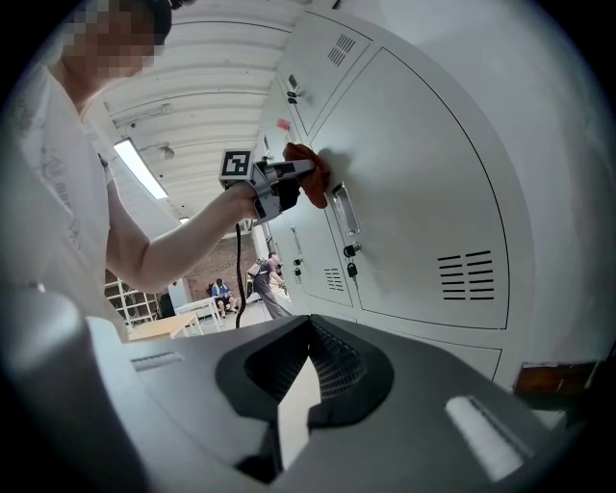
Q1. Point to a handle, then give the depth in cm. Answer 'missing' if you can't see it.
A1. (344, 220), 29.1cm

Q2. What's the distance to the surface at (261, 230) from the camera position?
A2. 384.1cm

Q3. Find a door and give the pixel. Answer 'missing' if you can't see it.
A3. (413, 183)

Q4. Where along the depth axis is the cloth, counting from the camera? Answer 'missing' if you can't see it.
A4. 29.2cm

